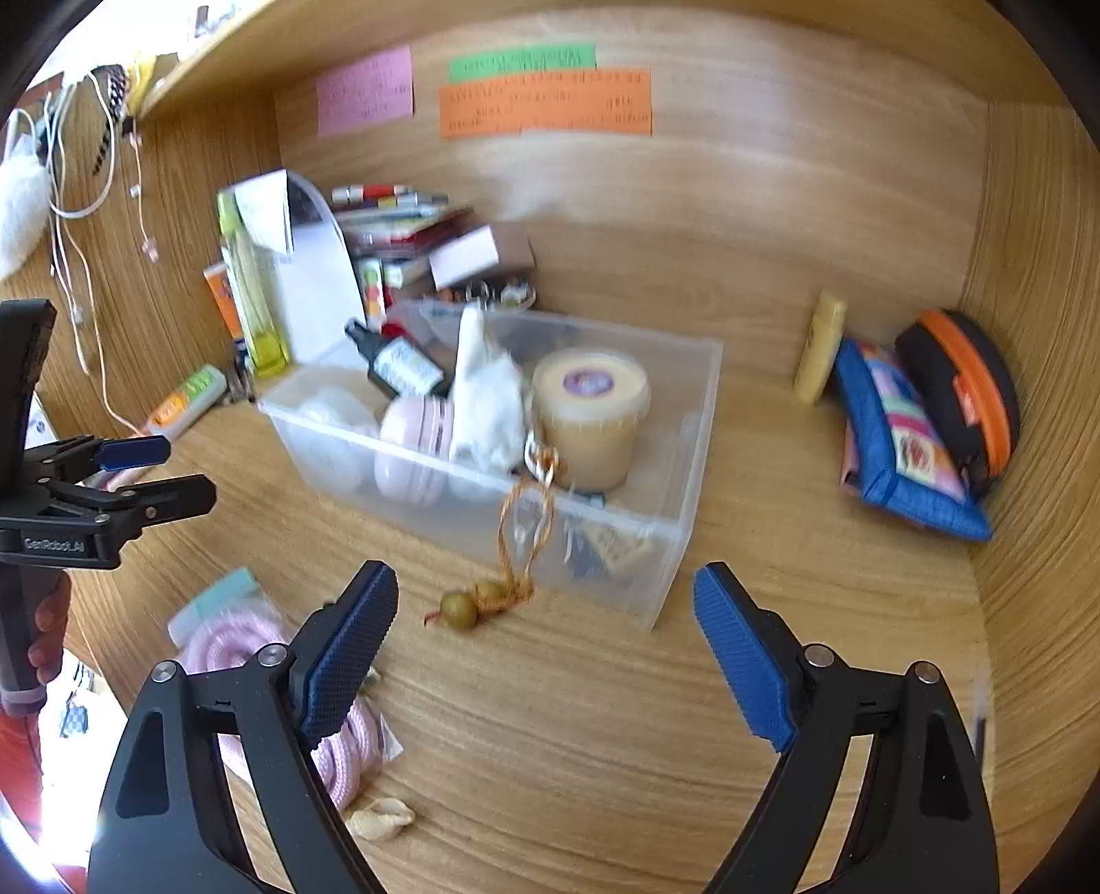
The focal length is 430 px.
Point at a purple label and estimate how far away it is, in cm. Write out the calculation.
Position in the image: (589, 382)
Opposite edges: (562, 382), (613, 382)
Span in the image = 613 - 562 = 51 px
True span ≈ 2.9 cm
Depth = focal length × true span / span in the image = 430 × 2.9 / 51 = 24.5 cm
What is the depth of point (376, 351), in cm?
26.8
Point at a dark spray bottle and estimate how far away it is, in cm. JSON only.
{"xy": [395, 362], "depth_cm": 26.2}
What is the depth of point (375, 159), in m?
0.37
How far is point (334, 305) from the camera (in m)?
0.36
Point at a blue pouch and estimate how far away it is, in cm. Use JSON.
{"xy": [901, 440], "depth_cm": 20.0}
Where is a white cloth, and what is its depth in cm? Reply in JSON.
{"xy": [485, 406], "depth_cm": 20.8}
